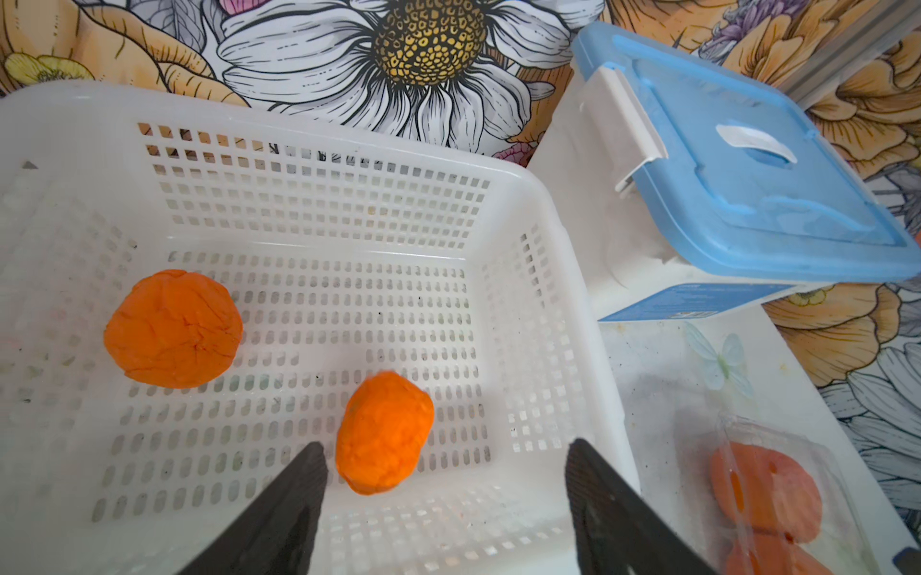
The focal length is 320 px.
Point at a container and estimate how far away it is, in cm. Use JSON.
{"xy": [717, 212], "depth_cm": 21.8}
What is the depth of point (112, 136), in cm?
20.5
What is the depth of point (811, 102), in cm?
47.8
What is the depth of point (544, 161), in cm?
35.6
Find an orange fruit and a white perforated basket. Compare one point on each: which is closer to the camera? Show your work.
Orange fruit: pixel (765, 492), depth ≈ 28.3 cm
White perforated basket: pixel (388, 252), depth ≈ 32.6 cm
Comparison: 28.3 < 32.6
Answer: orange fruit
